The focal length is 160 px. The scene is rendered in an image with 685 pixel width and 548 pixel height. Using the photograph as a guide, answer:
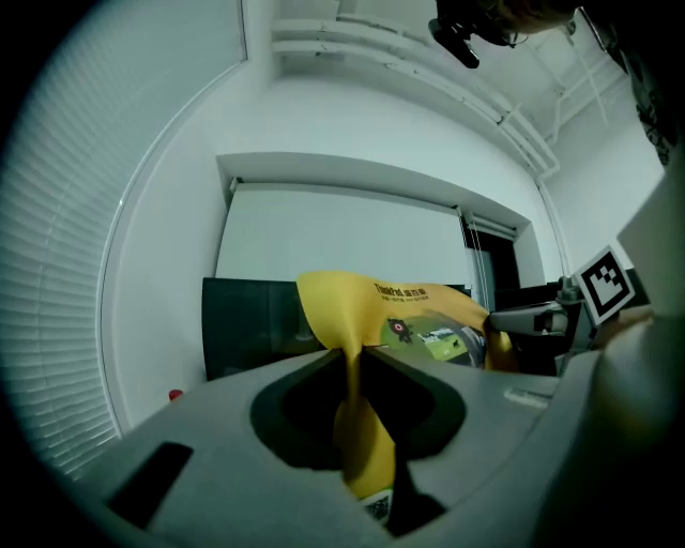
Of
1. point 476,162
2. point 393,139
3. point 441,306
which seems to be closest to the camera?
point 441,306

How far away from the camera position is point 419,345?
154 mm

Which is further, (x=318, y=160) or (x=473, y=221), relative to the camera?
(x=473, y=221)

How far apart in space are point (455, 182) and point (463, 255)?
1.330 ft

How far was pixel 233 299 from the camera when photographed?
262 millimetres

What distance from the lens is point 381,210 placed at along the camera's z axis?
2.461ft

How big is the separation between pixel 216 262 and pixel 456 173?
1.313m

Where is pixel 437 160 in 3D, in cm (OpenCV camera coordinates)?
(50.3, -62.0, 72.0)

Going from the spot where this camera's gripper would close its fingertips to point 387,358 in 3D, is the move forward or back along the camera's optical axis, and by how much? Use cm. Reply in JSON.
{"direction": "back", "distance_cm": 2.3}

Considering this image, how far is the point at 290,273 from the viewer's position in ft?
2.018

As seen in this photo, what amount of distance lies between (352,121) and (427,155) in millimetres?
440

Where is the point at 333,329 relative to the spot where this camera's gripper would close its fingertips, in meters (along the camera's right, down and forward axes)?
(-0.017, -0.011, 0.005)

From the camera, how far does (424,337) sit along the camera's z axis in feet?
0.521

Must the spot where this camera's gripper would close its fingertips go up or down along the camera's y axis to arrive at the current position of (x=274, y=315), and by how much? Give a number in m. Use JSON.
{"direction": "down", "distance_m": 0.025}

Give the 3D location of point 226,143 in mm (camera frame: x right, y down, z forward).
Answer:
(-537, -575, 512)

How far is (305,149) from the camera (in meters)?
0.570

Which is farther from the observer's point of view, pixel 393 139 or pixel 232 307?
pixel 393 139

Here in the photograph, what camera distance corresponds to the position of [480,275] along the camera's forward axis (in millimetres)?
1246

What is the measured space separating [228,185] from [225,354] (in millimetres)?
775

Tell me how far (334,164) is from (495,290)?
1.727 m

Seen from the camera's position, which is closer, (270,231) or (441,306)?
(441,306)

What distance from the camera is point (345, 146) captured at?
611 mm

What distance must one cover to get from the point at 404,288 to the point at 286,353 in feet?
0.755

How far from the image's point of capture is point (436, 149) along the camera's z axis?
0.750 meters

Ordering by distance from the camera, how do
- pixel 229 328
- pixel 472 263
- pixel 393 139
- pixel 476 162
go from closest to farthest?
1. pixel 229 328
2. pixel 393 139
3. pixel 476 162
4. pixel 472 263

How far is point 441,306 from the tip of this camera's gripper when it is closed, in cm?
15.0

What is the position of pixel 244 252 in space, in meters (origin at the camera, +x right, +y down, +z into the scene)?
(-0.413, -0.081, 0.594)
